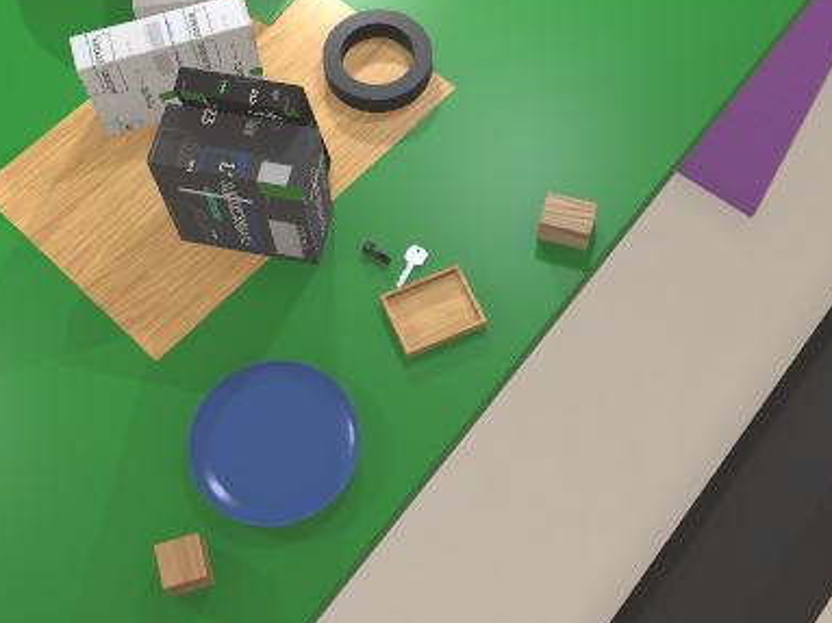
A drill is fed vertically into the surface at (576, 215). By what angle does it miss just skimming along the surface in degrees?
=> 90
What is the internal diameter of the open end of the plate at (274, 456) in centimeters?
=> 14.8
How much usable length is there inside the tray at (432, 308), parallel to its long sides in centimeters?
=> 7.2
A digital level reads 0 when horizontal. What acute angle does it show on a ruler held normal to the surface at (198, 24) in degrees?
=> 89
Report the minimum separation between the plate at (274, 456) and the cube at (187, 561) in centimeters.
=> 2.7
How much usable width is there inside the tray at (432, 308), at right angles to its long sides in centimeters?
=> 5.6
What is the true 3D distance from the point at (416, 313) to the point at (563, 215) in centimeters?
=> 16.5
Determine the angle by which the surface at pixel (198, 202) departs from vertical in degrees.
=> 0
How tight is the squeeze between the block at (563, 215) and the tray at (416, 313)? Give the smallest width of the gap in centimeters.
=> 8.2
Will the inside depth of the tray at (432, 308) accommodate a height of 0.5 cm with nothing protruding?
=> Yes.
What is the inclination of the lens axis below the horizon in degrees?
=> 66
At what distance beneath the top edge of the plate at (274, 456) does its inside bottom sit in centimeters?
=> 1.0
